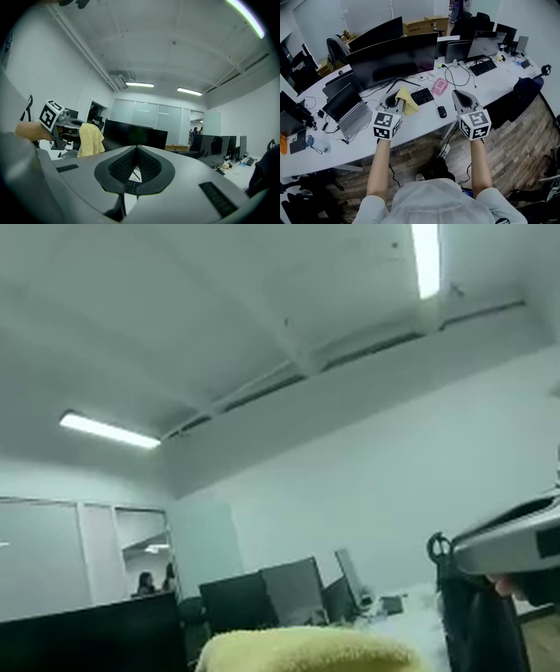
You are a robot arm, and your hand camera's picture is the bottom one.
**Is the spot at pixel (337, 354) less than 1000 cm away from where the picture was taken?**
yes

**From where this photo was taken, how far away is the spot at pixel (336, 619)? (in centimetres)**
184 cm

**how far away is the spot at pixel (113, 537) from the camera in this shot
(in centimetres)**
317 cm

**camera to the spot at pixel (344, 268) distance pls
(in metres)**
2.83 m

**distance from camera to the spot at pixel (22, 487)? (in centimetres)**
239 cm

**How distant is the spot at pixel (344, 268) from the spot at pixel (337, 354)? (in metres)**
1.27 m

